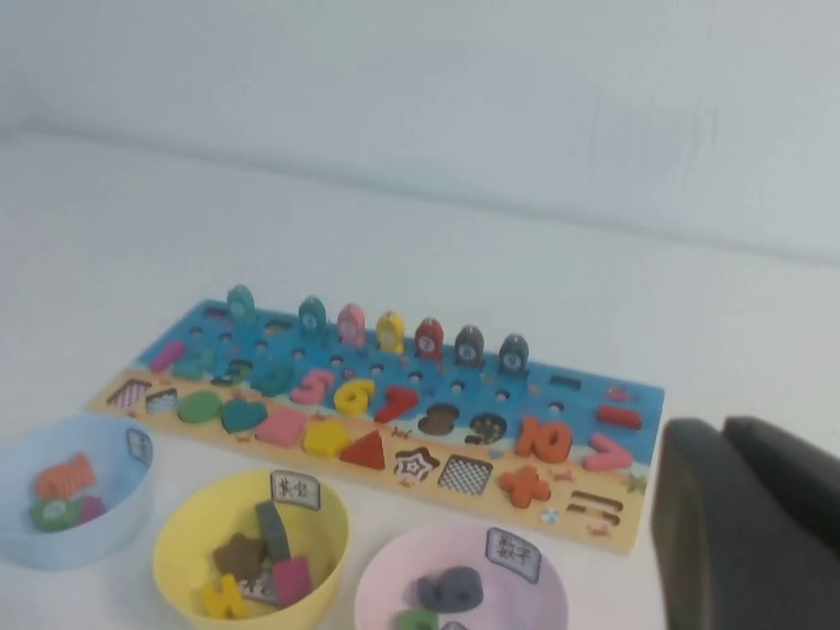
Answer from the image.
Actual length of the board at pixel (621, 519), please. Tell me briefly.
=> Approximately 44.2 cm.
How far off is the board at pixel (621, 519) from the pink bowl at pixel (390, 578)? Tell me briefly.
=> Estimated: 16.5 cm.
